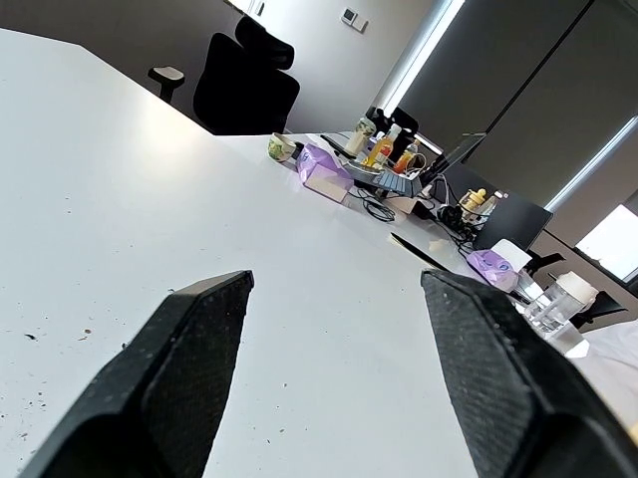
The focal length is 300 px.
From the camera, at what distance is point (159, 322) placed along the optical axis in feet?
0.209

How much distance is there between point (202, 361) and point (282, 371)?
174mm

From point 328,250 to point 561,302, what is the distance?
0.631 metres

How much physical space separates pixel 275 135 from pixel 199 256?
42.2cm

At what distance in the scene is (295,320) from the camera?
0.930 feet

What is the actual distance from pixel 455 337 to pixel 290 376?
18.0cm

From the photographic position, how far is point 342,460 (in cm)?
20.2

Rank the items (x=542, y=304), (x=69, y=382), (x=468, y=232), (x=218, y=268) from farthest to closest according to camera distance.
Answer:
1. (x=468, y=232)
2. (x=542, y=304)
3. (x=218, y=268)
4. (x=69, y=382)

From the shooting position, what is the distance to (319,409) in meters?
0.222

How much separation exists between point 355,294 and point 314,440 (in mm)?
202

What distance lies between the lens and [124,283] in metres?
0.215

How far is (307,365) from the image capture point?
0.816 ft

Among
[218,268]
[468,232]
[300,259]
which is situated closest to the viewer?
[218,268]

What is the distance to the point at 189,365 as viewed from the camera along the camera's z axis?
6.3 cm

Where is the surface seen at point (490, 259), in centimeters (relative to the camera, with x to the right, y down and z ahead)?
(44.7, 0.3, 84.0)

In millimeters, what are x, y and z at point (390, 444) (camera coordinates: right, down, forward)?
(46, 143, 233)

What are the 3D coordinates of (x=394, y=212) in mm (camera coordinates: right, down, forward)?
(189, -134, 883)

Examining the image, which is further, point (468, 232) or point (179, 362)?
point (468, 232)

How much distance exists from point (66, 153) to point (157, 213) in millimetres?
100

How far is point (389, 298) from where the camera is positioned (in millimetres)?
425

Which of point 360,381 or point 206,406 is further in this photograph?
point 360,381

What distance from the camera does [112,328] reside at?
18.6 cm

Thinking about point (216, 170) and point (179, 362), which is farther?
point (216, 170)
